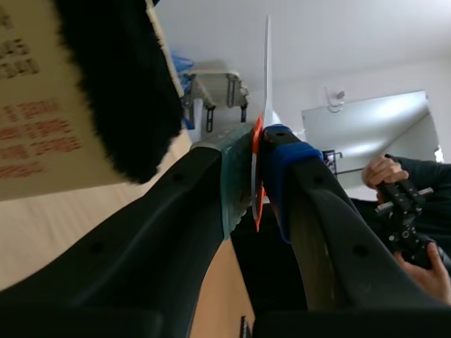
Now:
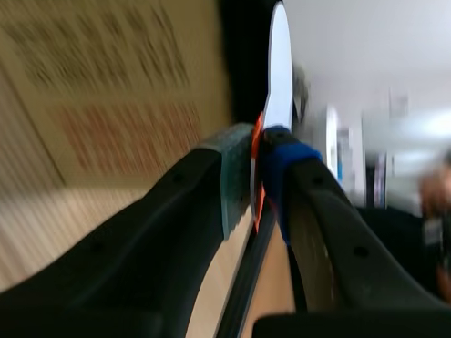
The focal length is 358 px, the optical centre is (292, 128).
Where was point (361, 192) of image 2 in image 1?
hidden
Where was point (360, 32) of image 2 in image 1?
[287, 33]
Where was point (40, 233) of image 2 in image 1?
out of view
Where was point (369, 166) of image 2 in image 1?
hidden
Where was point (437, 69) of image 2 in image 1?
[366, 61]
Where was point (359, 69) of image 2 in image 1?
[292, 69]
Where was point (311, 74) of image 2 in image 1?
[246, 79]
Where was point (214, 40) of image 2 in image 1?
[60, 36]
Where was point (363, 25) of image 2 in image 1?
[289, 26]
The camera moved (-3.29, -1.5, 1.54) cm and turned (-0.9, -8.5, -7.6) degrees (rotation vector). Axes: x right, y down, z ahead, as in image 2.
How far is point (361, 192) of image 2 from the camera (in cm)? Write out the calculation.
Same point in image 1: hidden, so can't triangulate
Estimated depth ≈ 244.8 cm
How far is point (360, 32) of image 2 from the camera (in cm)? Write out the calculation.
Same point in image 1: (287, 33)
Lens distortion: small
Without the rotation = (287, 33) rotated by (0.9, 8.5, 7.6) degrees = (354, 30)
Parallax in x = 354 - 360 = -6 px, too small to triangulate
Estimated depth ≈ 189.5 cm
